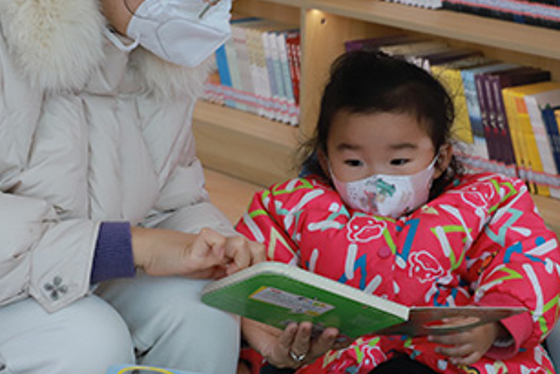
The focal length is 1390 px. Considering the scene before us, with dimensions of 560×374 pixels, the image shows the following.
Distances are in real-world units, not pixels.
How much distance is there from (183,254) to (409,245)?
1.17 ft

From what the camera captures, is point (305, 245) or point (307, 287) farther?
point (305, 245)

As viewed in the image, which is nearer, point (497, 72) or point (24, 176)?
point (24, 176)

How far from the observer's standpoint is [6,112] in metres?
1.77

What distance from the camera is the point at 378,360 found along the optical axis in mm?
1937

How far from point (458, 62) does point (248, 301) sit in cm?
203

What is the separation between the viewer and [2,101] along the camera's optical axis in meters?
1.76

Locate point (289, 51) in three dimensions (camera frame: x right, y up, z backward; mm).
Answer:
(26, 381, -3930)

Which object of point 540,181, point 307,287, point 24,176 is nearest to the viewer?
point 307,287

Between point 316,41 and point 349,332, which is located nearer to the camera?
point 349,332

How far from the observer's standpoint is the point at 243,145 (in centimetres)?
397

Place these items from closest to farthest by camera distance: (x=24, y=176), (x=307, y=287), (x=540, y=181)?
1. (x=307, y=287)
2. (x=24, y=176)
3. (x=540, y=181)

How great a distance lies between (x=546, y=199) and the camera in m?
3.39

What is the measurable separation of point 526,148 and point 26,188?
1.83 m

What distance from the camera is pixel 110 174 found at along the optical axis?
6.24 feet

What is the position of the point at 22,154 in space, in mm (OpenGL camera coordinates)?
(-334, 42, -1796)

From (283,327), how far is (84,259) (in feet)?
0.89

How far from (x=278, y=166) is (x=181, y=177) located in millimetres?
1770

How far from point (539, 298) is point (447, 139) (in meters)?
0.30

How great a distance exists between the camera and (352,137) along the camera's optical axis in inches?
77.9

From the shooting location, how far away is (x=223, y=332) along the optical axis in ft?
6.16

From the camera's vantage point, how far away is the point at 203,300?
5.56ft

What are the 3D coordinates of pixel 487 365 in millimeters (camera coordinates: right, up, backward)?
(270, -233, -1846)
